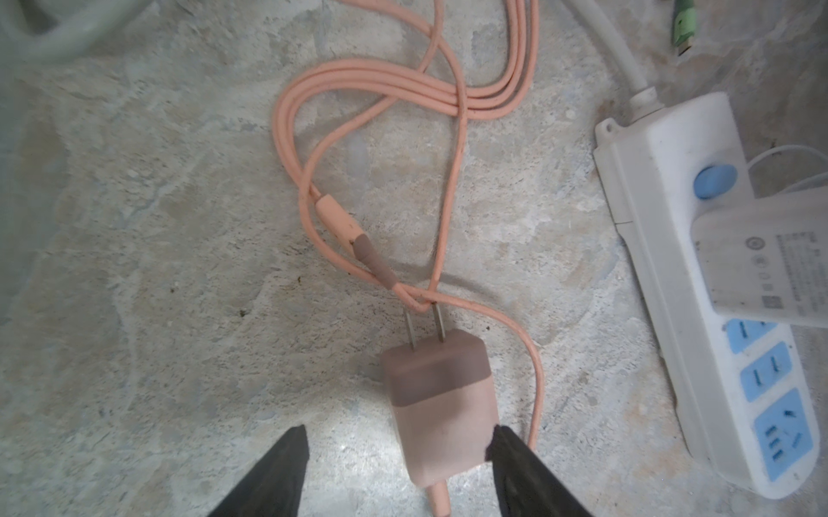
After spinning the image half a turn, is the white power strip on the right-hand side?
no
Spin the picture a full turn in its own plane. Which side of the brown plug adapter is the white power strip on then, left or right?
right
